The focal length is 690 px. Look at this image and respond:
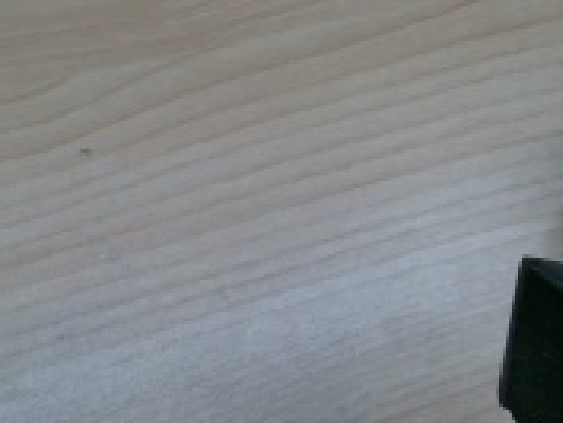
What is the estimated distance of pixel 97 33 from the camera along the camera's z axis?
0.185 metres

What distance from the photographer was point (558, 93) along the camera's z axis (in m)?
0.192

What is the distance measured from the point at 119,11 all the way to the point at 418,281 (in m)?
0.110

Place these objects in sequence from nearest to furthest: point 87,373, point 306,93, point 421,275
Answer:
point 87,373
point 421,275
point 306,93

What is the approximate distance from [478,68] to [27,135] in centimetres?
11.8

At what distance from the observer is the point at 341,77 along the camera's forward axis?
186 mm

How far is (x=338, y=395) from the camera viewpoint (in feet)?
0.436

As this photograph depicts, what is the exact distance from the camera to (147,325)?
0.136 m

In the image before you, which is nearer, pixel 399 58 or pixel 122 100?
pixel 122 100

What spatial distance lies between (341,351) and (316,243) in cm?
2.6

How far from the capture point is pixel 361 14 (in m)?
0.202

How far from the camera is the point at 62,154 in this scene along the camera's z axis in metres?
0.159

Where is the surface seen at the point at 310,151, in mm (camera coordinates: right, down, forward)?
(6, -14, 169)

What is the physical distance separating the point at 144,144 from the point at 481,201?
79mm

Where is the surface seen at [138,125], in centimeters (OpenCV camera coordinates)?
(-3.5, -2.1, 16.7)

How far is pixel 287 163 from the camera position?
166 millimetres

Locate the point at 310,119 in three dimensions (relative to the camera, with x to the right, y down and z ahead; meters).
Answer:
(0.006, -0.023, 0.176)

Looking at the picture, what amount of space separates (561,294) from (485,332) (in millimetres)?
60

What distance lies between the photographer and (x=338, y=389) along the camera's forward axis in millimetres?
134

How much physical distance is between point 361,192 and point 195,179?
38 mm

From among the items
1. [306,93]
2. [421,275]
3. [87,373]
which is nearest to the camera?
[87,373]

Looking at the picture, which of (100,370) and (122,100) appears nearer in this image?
(100,370)

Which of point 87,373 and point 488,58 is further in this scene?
point 488,58
